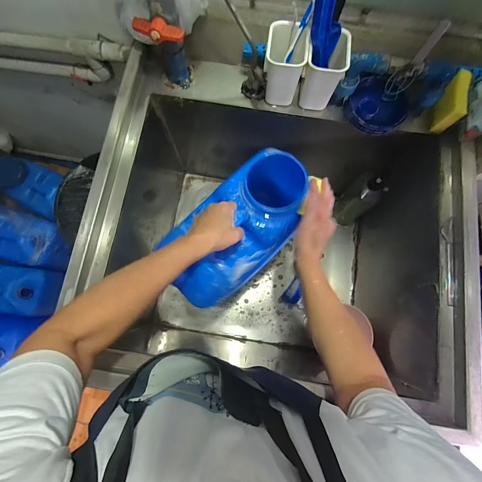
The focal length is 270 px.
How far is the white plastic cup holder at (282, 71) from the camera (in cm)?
52.3
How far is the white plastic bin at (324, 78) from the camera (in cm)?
52.5
